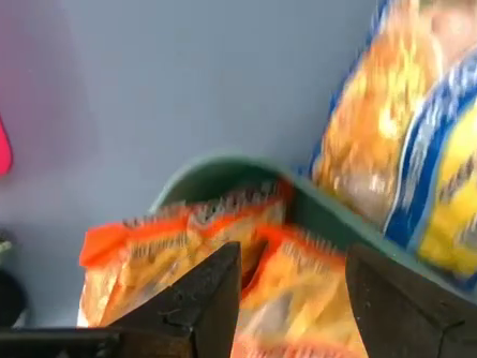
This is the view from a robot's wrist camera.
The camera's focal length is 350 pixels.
1. From the camera's perspective, is 'to the right of the orange packet seen at 227,218' a wrong description of where the yellow-and-blue crinkly noodle packet seen at 470,90 is?
A. yes B. no
B
2. If the image is turned a quarter turn clockwise, does the orange packet seen at 227,218 end up higher or lower than the yellow-and-blue crinkly noodle packet seen at 470,90?
A. lower B. higher
B
